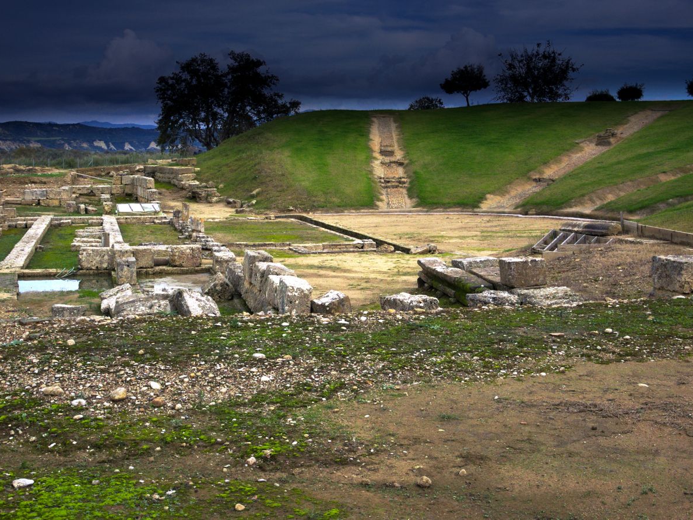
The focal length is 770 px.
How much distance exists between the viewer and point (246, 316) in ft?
33.9

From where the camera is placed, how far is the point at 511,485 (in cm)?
536

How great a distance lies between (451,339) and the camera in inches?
360

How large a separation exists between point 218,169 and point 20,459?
147 ft

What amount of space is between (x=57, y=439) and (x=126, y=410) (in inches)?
28.5

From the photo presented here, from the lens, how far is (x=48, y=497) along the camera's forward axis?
5.09 m

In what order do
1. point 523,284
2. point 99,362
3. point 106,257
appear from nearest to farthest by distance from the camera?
point 99,362, point 523,284, point 106,257

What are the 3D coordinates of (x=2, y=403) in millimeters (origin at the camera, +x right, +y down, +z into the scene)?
(-3009, 1251, 6745)

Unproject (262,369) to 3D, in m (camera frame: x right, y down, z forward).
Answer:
(-0.86, 1.12, 7.87)

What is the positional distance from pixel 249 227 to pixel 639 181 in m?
18.9

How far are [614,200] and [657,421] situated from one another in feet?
93.4

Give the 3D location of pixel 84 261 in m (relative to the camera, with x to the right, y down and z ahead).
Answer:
(-6.37, 0.03, 18.71)

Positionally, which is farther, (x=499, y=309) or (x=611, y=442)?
(x=499, y=309)

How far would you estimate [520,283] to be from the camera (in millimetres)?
14102

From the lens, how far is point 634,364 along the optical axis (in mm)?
8213

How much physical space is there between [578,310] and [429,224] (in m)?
23.5

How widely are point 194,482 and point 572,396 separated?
3662 mm

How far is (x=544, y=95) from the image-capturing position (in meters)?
72.4

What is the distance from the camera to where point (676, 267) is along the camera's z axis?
12.7 meters

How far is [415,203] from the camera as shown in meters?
42.3

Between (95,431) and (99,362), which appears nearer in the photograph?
(95,431)

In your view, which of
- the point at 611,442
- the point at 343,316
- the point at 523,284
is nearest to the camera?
the point at 611,442

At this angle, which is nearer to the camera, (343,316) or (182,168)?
(343,316)
